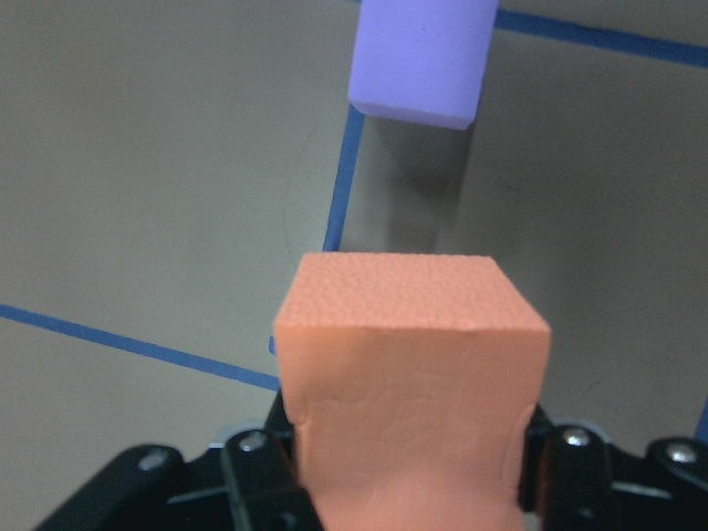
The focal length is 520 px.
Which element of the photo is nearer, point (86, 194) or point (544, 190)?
point (544, 190)

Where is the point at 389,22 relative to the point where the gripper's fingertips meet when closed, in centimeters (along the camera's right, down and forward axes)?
(0.0, -14.4, 6.6)

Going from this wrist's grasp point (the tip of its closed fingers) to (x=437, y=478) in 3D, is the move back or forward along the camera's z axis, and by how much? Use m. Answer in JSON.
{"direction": "back", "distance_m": 0.042}

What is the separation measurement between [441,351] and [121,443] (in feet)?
1.073

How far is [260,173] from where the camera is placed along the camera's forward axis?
308mm

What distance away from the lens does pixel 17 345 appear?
1.159 feet

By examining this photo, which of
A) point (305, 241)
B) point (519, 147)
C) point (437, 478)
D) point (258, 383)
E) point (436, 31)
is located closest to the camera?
point (437, 478)

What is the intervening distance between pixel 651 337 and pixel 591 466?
0.233 meters

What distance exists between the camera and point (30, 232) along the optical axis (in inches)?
13.20

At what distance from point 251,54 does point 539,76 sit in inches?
6.34

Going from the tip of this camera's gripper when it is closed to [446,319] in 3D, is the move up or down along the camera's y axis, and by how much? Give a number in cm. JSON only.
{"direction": "up", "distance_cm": 2.7}

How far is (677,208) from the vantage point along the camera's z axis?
0.283m

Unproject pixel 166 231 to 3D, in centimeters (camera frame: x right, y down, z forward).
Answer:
(-12.3, -2.0, 32.3)

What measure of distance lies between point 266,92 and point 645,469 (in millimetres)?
268

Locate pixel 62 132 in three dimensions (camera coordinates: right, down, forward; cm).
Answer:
(-18.6, -8.2, 32.0)

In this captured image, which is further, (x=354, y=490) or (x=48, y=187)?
(x=48, y=187)

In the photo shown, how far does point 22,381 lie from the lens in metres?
0.358

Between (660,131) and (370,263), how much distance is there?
217mm

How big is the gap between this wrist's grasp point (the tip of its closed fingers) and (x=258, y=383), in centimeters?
19.6

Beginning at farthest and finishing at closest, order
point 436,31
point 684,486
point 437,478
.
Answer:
point 436,31 → point 437,478 → point 684,486

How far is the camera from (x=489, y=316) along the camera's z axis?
0.112m

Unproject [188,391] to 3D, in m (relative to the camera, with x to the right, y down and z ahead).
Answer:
(-0.116, 0.084, 0.343)

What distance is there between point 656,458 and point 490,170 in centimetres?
21.1

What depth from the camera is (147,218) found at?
323 mm

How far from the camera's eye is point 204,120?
307mm

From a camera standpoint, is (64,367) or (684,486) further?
(64,367)

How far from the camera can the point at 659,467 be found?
9.7 cm
